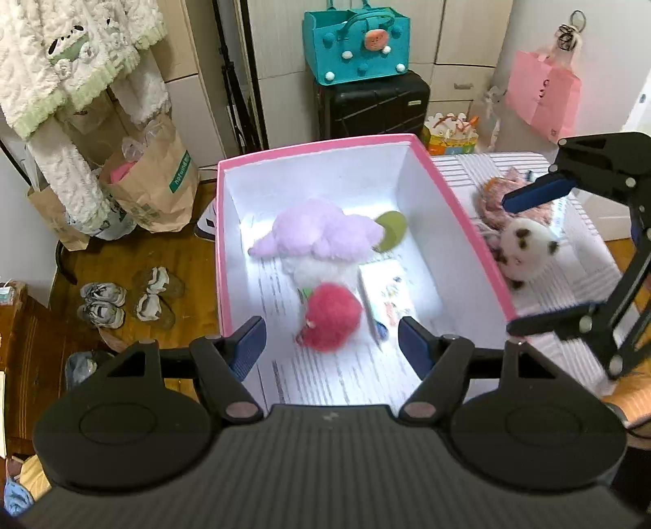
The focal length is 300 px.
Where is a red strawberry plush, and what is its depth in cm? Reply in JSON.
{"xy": [332, 323], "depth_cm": 25.2}
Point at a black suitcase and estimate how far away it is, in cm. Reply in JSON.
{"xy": [374, 106], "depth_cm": 80.8}
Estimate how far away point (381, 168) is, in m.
0.317
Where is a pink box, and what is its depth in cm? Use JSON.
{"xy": [467, 227], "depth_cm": 23.5}
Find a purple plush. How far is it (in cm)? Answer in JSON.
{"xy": [317, 232], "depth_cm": 25.6}
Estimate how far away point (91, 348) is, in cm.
82.0
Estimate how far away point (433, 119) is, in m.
1.177
